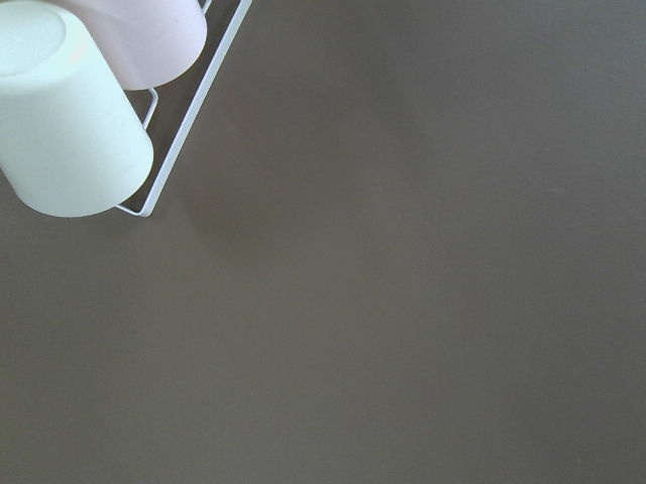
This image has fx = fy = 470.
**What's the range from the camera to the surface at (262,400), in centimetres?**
Roughly 33.1 cm.

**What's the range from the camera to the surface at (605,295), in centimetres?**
Roughly 32.5 cm.

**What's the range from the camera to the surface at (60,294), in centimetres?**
Roughly 34.1 cm.

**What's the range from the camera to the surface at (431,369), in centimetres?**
Roughly 32.7 cm.

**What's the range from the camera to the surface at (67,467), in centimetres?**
Roughly 33.4 cm.

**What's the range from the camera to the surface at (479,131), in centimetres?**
Roughly 33.4 cm.

